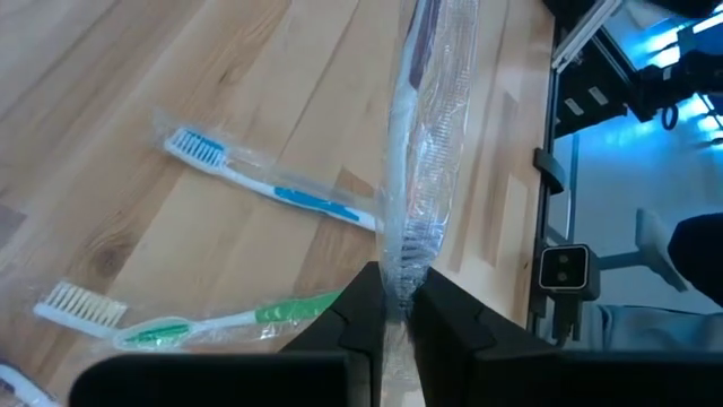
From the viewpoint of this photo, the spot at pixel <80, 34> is nineteen centimetres away.
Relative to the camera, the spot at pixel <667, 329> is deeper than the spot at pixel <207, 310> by fifty-four centimetres.
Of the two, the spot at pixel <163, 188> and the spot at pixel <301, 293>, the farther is the spot at pixel <301, 293>.
